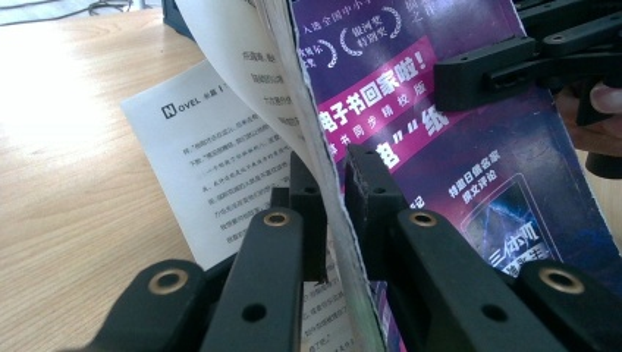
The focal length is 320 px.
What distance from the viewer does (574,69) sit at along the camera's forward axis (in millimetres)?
127

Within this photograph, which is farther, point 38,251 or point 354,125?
point 38,251

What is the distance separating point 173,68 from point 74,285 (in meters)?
0.239

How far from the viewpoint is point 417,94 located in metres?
0.144

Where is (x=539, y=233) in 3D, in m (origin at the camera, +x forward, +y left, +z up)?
(0.159, -0.115, -0.029)

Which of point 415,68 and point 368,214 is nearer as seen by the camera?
point 368,214

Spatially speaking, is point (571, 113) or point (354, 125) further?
point (571, 113)

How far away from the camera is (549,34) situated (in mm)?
161

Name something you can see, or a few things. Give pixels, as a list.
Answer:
- white printed pages (222, 167)

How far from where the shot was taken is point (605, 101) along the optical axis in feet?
0.442

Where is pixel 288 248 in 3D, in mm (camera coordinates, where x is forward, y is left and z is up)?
(63, 5, -14)

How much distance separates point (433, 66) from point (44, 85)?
31.2 centimetres

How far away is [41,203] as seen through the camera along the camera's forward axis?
0.192 meters

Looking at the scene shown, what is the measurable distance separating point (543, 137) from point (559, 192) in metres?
0.030

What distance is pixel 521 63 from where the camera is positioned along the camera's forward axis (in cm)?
13.1

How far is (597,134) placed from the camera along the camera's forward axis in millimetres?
174

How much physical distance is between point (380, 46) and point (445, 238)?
0.335 ft

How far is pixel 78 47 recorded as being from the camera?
324 mm
